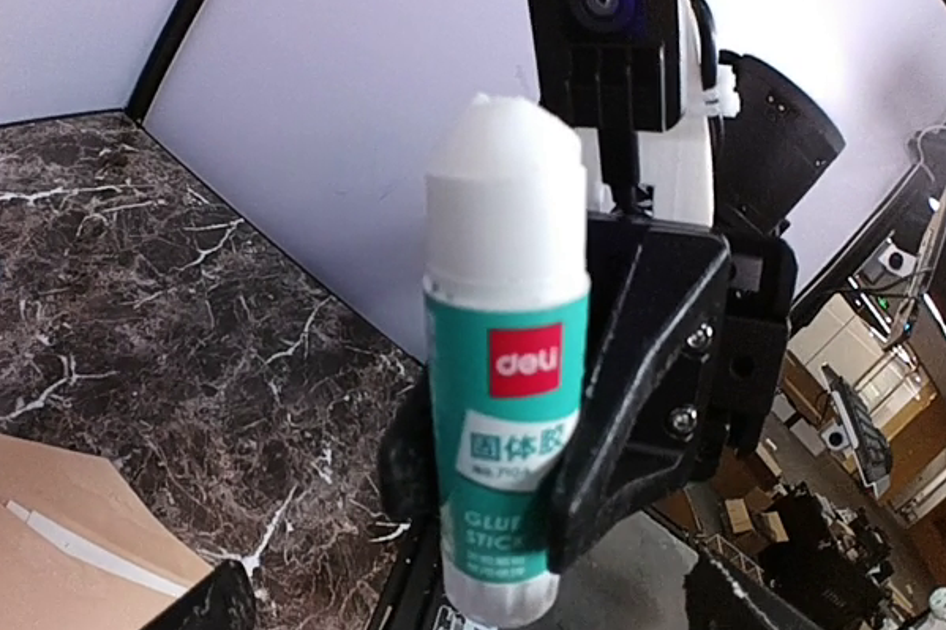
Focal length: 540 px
If this picture were projected onto a translucent screen, which side would the white strip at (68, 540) be on for someone watching from behind it: right or left?
right
Sweeping your eyes across from the right edge, would the white strip be seen after or before the midpoint?
after
Is the kraft-brown envelope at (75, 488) more or less of a hazard to an arm working on the left side of the view than to one on the right?
more
If the gripper moved a little to the left in this view, would it get closer to the kraft-brown envelope?
yes
